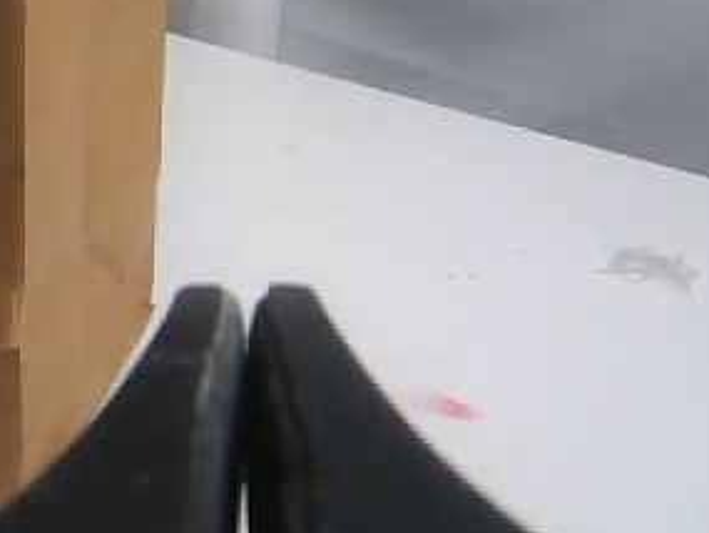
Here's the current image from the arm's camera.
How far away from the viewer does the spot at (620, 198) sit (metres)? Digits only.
0.688
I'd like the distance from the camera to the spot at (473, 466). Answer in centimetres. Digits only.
47.7
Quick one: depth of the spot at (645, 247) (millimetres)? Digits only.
639
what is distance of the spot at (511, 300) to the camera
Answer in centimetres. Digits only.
58.4
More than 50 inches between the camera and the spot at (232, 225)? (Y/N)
N.
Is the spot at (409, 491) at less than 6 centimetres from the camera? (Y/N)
N.
